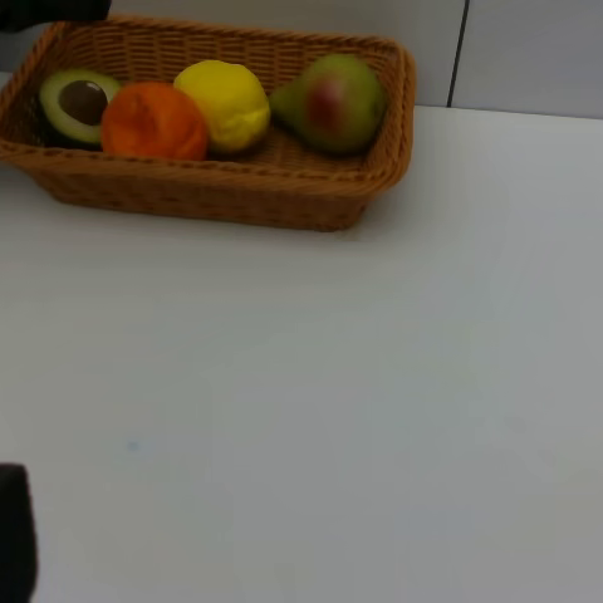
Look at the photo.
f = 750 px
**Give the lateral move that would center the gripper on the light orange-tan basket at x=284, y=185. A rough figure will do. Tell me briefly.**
My estimate is 20 millimetres to the left.

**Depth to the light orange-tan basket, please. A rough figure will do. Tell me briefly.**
472 millimetres, roughly.

